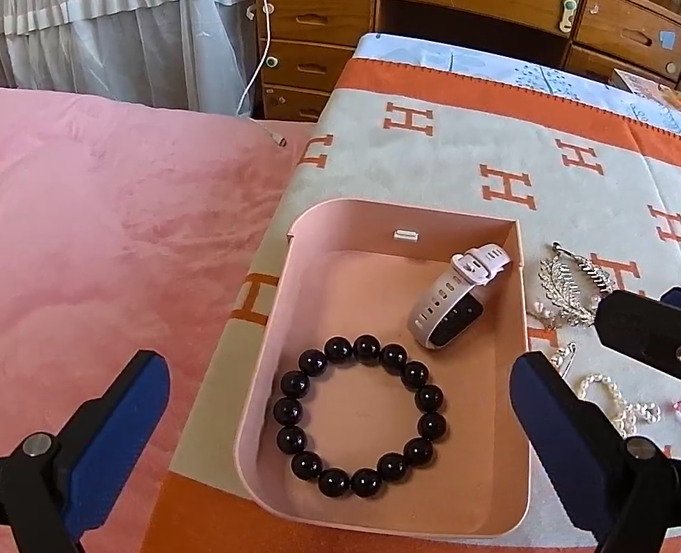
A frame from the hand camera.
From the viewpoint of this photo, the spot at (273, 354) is 8.4 inches away.
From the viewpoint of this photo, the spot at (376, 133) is 14.3 inches away.
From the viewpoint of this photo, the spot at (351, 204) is 9.8 inches away.
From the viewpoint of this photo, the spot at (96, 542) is 10.4 inches away.
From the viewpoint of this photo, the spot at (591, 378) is 9.0 inches away.
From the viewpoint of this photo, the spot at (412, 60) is 17.9 inches away.
